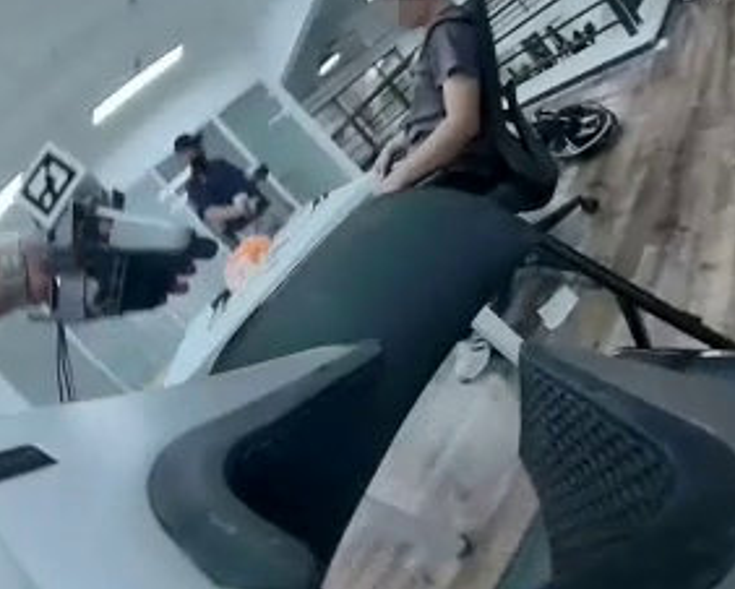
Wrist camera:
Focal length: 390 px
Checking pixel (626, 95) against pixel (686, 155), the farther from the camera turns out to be pixel (626, 95).
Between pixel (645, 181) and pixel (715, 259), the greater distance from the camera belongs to pixel (645, 181).
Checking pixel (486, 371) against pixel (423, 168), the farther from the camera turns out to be pixel (486, 371).
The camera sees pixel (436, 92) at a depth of nine hundred ninety-eight millimetres.
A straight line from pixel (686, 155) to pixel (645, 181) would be one hundred seventy-nine millimetres long.
